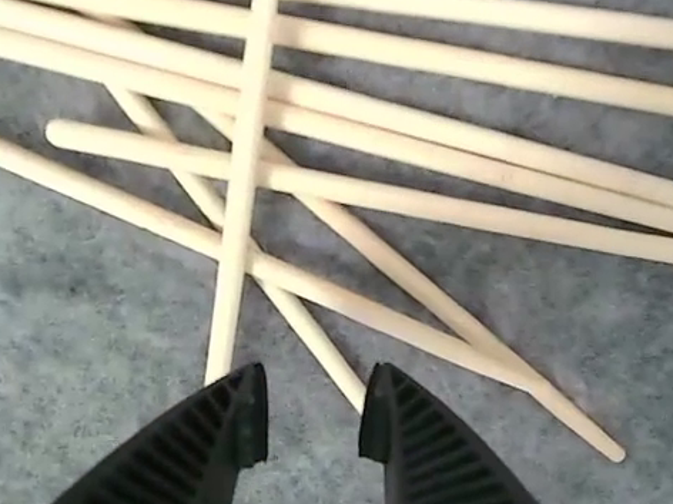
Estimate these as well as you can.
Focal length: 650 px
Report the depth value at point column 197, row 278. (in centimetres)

~15.9 cm

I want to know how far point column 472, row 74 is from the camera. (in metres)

~0.146 m

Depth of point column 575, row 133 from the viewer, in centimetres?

~15.4 cm

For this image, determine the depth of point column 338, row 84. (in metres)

~0.147 m

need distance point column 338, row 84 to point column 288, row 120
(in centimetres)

~1.4 cm

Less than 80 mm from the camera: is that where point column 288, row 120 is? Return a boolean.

False

